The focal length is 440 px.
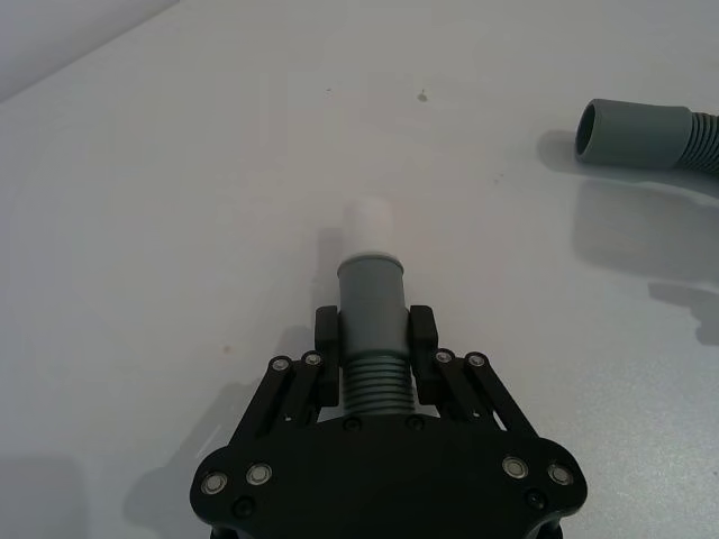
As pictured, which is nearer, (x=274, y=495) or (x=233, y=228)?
(x=274, y=495)

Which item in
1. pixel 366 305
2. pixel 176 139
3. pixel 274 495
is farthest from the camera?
pixel 176 139

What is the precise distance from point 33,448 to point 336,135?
0.609 ft

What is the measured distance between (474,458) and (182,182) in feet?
0.590

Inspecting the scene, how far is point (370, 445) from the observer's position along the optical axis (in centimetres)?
10.6

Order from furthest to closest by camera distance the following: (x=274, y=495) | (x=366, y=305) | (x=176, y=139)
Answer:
(x=176, y=139), (x=366, y=305), (x=274, y=495)

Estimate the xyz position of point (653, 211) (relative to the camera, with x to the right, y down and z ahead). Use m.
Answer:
(0.146, -0.030, 0.216)

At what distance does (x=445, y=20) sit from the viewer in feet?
0.943

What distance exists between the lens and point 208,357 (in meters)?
0.172

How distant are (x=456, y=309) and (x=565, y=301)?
0.047m

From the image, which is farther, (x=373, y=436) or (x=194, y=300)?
(x=194, y=300)

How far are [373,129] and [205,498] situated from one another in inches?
7.37

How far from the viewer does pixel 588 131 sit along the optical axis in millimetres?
226

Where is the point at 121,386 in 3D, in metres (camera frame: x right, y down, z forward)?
(-0.089, 0.044, 0.166)

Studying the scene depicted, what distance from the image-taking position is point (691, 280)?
0.198 m

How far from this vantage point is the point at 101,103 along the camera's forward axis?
242 mm

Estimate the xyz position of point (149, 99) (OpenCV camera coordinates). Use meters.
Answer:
(-0.116, -0.096, 0.244)

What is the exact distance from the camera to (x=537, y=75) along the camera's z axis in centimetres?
26.3

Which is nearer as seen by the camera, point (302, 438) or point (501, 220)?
point (302, 438)

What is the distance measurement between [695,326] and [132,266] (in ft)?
0.794

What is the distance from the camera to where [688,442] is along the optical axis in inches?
6.24

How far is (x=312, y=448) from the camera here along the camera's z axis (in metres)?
0.106

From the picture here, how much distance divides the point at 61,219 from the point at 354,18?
21.1 cm
